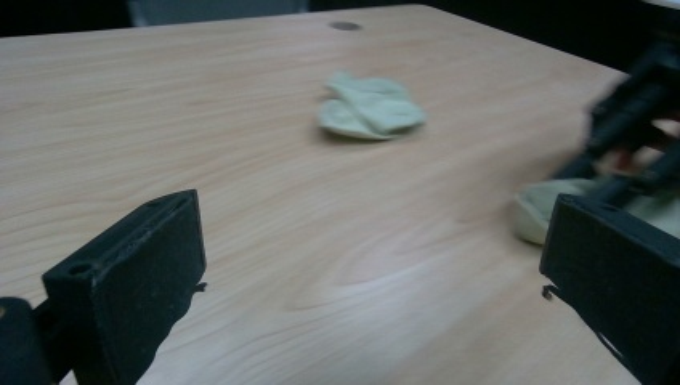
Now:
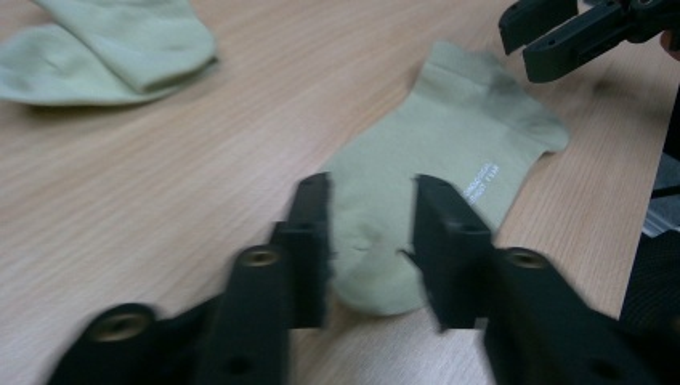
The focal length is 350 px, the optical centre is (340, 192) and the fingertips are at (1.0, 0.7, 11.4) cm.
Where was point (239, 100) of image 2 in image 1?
[435, 145]
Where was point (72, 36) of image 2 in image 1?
[346, 105]
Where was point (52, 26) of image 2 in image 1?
[336, 100]
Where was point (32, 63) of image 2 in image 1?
[332, 115]
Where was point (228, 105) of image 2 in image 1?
[429, 147]
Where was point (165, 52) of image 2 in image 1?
[395, 115]
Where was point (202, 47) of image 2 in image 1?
[416, 114]
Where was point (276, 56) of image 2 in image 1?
[456, 126]
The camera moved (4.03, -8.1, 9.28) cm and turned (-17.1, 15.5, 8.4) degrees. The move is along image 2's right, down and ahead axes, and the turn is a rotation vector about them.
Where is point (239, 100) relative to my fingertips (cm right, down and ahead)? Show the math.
Match in image 1: (435, 145)
Lens distortion: small
Corrected for the turn = (435, 145) rotated by (17.1, -15.5, -8.4) degrees = (326, 27)
Parallax in x = 326 − 239 = 87 px
Pixels from centre = 326 − 340 = -14 px
Depth = (focal length × move right − pixels from centre × move ahead) ÷ parallax = (350 × 4.03 − (-14) × 9.28) ÷ 87 = (1410.5 − (-129.92)) ÷ 87 = 1540.42 ÷ 87 = 17.7 cm
Right of the camera = (x − centre x) × depth ÷ focal length = (239 − 340) × 17.7 ÷ 350 = -5.1 cm
Down from the camera = (y − centre y) × depth ÷ focal length = (100 − 192) × 17.7 ÷ 350 = -4.7 cm
From the fingertips = (right, down, depth) − fingertips = (-5.1, -4.7, 17.7) − (1.0, 0.7, 11.4) = (-6.1, -5.4, 6.3) cm
Is that point where the fingertips would close? no
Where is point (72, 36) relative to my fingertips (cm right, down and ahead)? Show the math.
Match in image 1: (346, 105)
Lens distortion: small
Corrected for the turn = (346, 105) rotated by (17.1, -15.5, -8.4) degrees = (219, -18)
Parallax in x = 219 − 72 = 147 px
Pixels from centre = 219 − 340 = -121 px
Depth = (focal length × move right − pixels from centre × move ahead) ÷ parallax = (350 × 4.03 − (-121) × 9.28) ÷ 147 = (1410.5 − (-1122.88)) ÷ 147 = 2533.38 ÷ 147 = 17.2 cm
Right of the camera ≈ -13.3 cm
Down from the camera ≈ -7.8 cm
From the fingertips = (right, down, depth) − fingertips = (-13.3, -7.8, 17.2) − (1.0, 0.7, 11.4) = (-14.3, -8.5, 5.8) cm
Is that point where the fingertips would close? no
